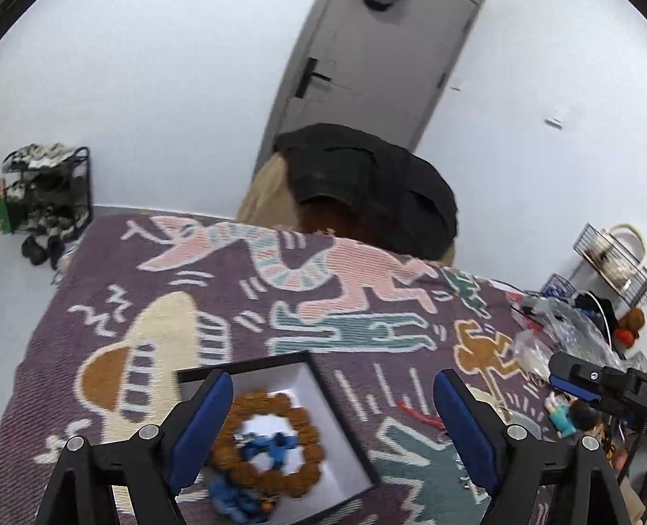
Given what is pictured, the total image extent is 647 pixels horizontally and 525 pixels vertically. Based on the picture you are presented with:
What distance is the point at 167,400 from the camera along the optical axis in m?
0.190

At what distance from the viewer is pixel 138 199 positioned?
145.0 centimetres

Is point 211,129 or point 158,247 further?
point 211,129

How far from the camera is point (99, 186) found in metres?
1.304

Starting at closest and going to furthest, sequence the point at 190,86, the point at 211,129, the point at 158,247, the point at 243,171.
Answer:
1. the point at 158,247
2. the point at 190,86
3. the point at 211,129
4. the point at 243,171

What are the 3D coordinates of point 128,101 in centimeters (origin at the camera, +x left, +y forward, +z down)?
(101.5, 108.5, -88.1)

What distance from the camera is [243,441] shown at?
0.177 meters

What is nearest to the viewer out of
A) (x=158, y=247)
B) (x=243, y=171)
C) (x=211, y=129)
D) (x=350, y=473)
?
(x=350, y=473)

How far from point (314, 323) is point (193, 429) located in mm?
251

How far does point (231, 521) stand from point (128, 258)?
0.989ft

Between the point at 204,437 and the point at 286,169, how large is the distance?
531 mm

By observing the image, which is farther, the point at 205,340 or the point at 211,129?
the point at 211,129

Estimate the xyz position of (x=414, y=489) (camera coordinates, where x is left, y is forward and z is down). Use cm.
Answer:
(-7.9, 18.6, 19.6)

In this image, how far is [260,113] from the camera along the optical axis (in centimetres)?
136.4

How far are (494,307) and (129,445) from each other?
603 millimetres

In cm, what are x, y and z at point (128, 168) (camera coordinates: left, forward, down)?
(110.3, 131.3, -56.8)

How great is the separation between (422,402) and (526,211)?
1002mm

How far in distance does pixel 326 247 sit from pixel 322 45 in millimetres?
1338

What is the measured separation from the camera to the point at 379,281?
0.437 metres

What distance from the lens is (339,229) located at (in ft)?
2.206

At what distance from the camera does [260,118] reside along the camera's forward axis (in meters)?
1.383

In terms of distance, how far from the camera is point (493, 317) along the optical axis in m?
0.479

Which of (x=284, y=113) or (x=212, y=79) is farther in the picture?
(x=284, y=113)
